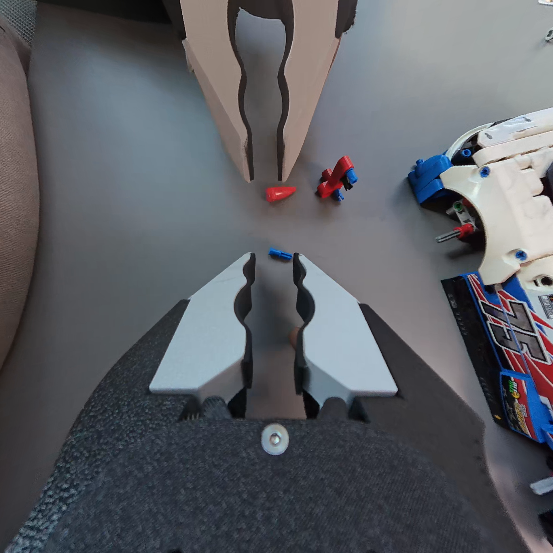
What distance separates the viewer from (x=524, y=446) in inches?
5.85

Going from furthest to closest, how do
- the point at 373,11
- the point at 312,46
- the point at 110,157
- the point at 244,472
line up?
the point at 373,11, the point at 110,157, the point at 312,46, the point at 244,472

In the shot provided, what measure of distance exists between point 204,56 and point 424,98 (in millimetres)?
174

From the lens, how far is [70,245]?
15.7 centimetres

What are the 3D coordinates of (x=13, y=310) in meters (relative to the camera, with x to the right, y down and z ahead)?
(-0.157, 0.020, 0.138)

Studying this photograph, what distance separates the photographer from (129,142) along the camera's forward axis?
0.169 m

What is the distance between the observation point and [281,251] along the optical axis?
15.6 cm

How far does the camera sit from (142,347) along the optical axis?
74mm

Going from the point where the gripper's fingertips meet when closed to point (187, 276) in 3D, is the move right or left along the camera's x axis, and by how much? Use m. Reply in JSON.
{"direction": "left", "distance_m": 0.060}

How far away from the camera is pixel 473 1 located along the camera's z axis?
0.196m

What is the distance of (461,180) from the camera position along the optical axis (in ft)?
0.438

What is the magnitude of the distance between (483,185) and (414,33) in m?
0.163

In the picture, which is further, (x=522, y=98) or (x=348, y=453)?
(x=522, y=98)

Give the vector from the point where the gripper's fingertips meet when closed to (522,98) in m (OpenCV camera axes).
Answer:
(0.195, -0.127, 0.032)

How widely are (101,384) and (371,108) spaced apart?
232 mm

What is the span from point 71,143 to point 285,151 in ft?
0.526

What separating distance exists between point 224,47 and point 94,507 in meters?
0.152

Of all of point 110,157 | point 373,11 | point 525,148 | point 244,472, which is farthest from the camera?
point 373,11

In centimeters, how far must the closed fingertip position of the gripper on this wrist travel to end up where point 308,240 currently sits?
2.8

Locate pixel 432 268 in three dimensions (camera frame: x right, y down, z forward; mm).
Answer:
(110, -6, 164)

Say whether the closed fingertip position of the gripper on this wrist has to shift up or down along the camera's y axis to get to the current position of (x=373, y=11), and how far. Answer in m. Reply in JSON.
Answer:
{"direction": "up", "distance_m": 0.205}

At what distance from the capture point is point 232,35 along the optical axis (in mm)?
101

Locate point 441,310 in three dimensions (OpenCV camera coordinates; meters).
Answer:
(0.113, 0.023, 0.160)

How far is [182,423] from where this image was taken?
5.2 cm

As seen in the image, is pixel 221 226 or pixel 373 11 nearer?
pixel 221 226

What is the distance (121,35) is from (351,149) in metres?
0.199

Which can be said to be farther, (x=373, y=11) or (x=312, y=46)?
(x=373, y=11)
